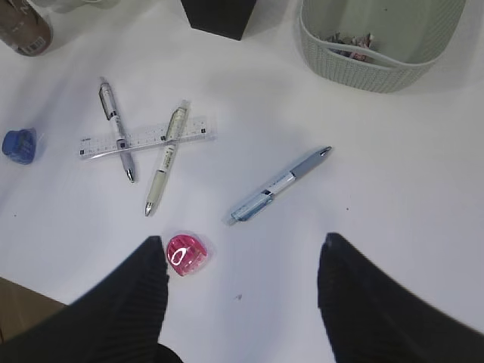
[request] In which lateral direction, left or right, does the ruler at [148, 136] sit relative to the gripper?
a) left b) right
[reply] a
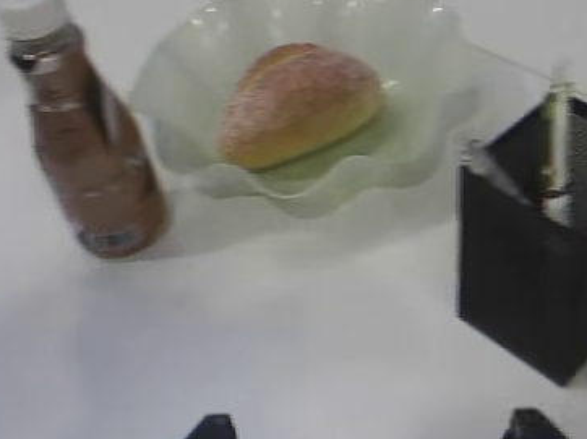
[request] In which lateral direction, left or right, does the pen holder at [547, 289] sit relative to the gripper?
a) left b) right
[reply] b
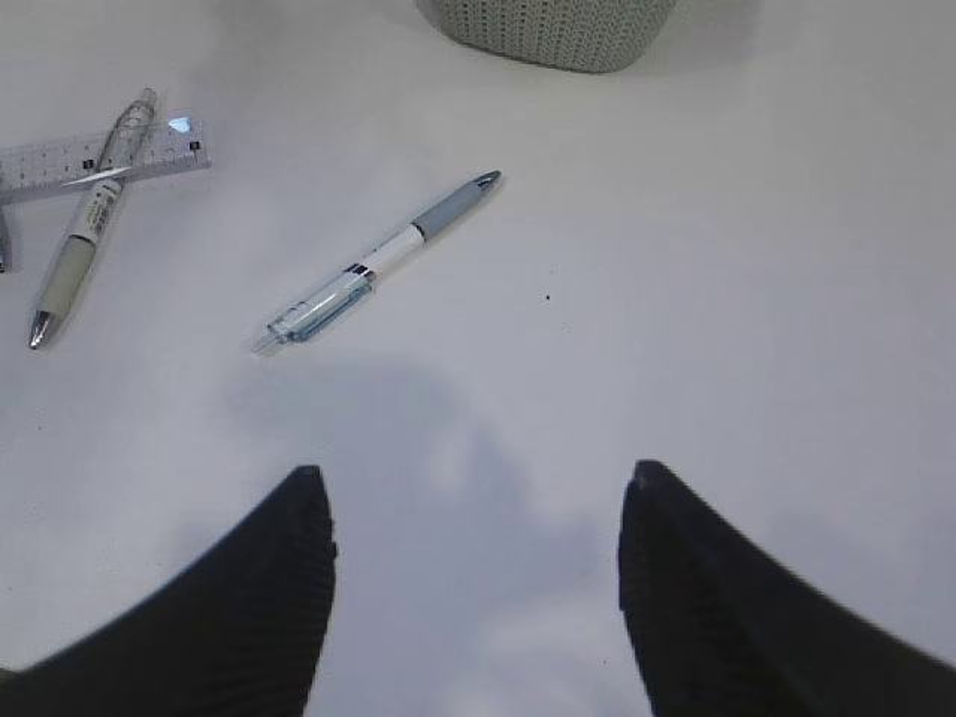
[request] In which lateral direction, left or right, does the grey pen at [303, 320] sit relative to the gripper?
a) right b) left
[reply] b
